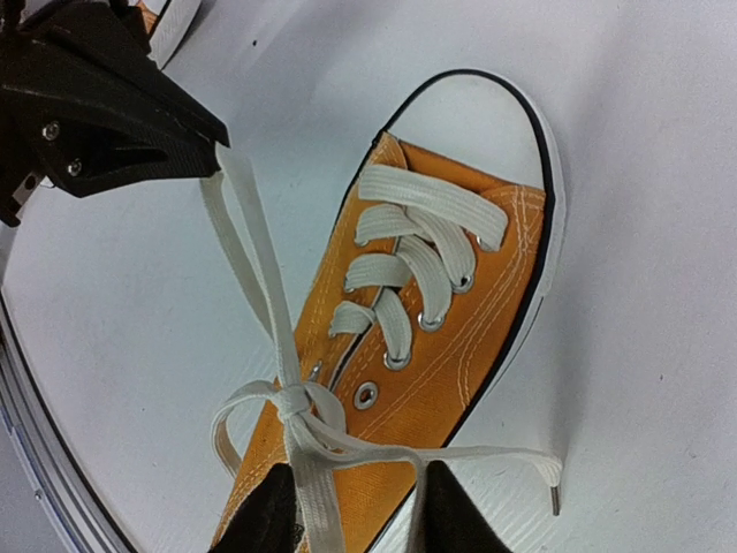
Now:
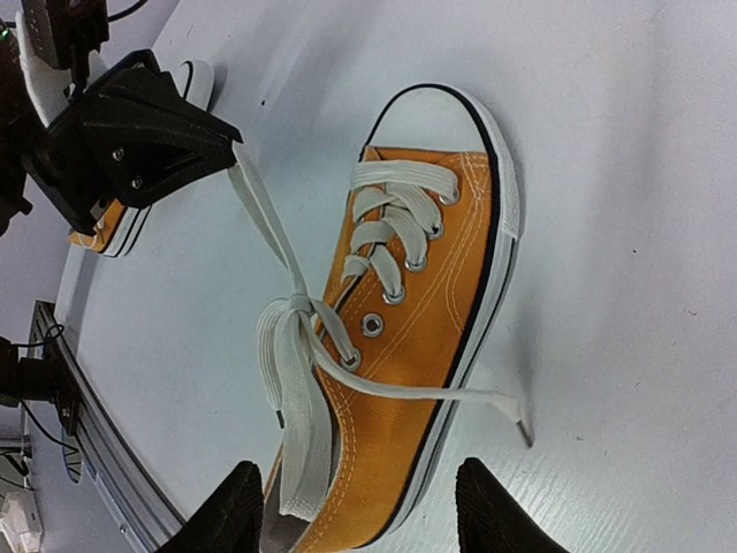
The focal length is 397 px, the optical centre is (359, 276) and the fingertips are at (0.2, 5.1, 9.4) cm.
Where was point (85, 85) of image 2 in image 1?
[19, 20]
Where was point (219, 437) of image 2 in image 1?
[146, 435]
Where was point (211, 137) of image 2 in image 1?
[184, 135]
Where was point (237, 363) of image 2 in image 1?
[174, 363]
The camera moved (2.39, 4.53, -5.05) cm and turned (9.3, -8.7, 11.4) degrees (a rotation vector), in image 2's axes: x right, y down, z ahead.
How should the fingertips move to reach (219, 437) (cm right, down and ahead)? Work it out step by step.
Same point in image 1: (146, 435)
Lens distortion: too large to triangulate
Estimated depth ≈ 27.5 cm
Right of the camera ≈ -10.8 cm
Down from the camera ≈ 12.3 cm
Offset = (right, down, depth) − fingertips = (-10.8, 12.3, 27.5) − (0.2, 5.1, 9.4) = (-11.0, 7.2, 18.1) cm
Is that point where the fingertips would close? no
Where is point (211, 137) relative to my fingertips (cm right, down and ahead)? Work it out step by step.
Same point in image 1: (184, 135)
Lens distortion: large, but it has little effect on this depth
With the camera's turn undone = (184, 135) rotated by (-9.3, 8.7, -11.4) degrees = (241, 237)
Shift in y = 237 − 137 = 100 px
Pixels from centre = 237 − 276 = -39 px
Depth = (focal length × move down − pixels from centre × move ahead) ÷ shift = (397 × 4.53 − (-39) × (-5.05)) ÷ 100 = (1798.41 − 196.95) ÷ 100 = 1601.46 ÷ 100 = 16.0 cm
Right of the camera ≈ -6.6 cm
Down from the camera ≈ -6.2 cm
Offset = (right, down, depth) − fingertips = (-6.6, -6.2, 16.0) − (0.2, 5.1, 9.4) = (-6.8, -11.3, 6.6) cm
Is that point where the fingertips would close? no
